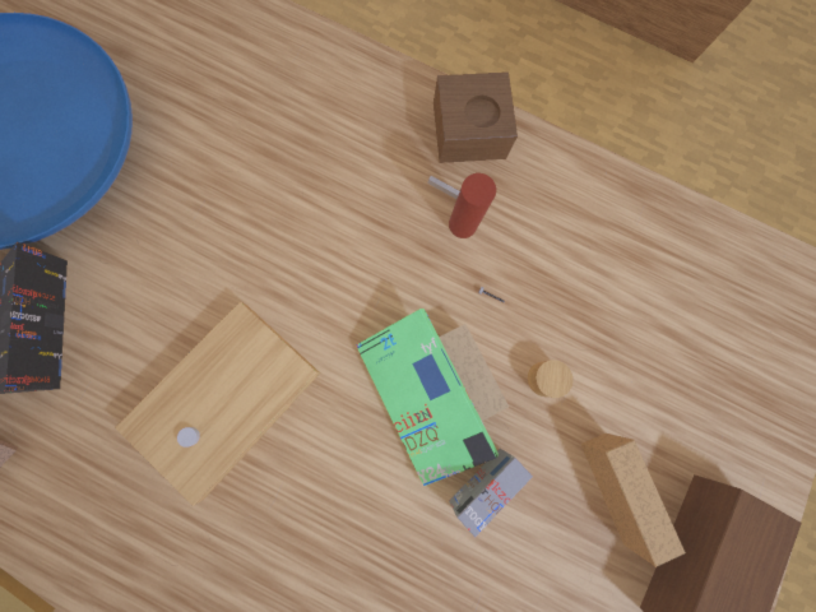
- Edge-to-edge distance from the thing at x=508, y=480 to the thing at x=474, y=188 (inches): 7.8 inches
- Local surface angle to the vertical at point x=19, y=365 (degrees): 0°
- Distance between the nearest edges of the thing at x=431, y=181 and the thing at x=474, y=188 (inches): 0.3 inches
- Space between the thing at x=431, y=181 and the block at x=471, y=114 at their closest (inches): 0.7 inches
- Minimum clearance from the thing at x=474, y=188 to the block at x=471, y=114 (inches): 2.1 inches
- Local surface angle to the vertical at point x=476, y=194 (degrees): 90°
